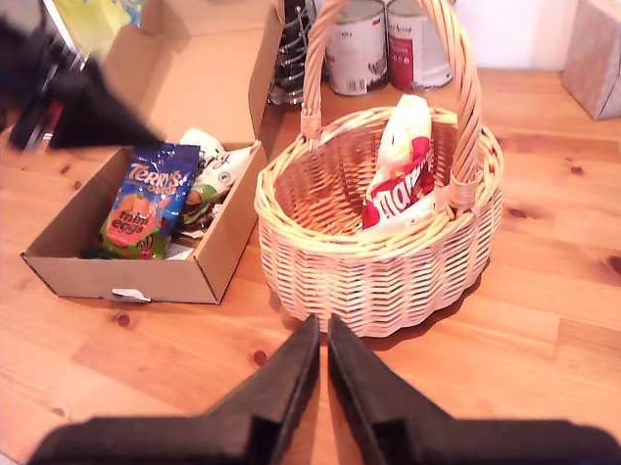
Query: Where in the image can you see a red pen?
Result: I can't spot any red pen.
Query: How far away from the viewer does the arched handle at x=456, y=77 sit?
Result: 26.1 cm.
